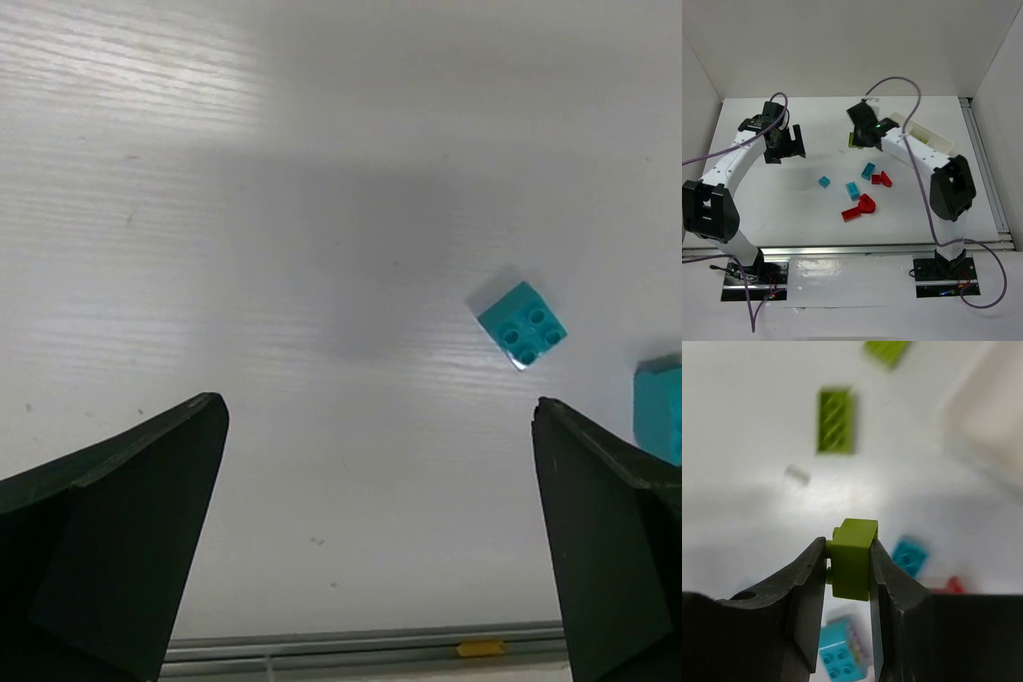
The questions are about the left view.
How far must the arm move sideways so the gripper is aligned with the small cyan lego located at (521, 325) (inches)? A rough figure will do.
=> Right: 3 inches
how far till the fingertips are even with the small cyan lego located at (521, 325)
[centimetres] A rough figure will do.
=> 10 centimetres
